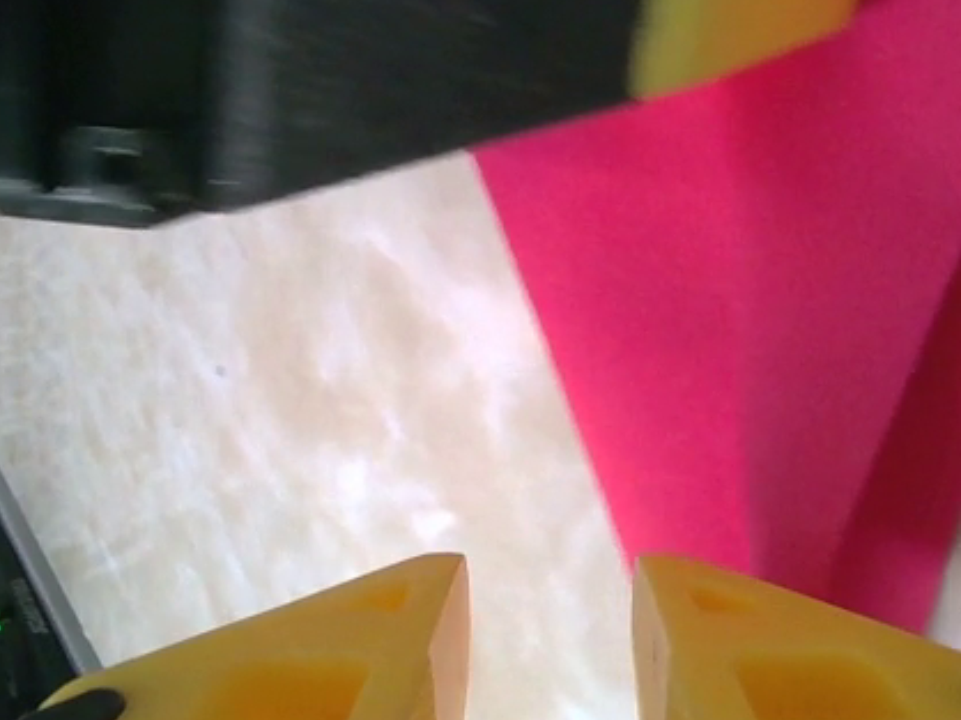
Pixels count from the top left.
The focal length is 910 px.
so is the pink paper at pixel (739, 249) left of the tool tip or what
nope
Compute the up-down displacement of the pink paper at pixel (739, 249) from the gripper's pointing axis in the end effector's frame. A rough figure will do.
I'd say 0.02 m up.
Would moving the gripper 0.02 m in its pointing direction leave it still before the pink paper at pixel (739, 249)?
yep
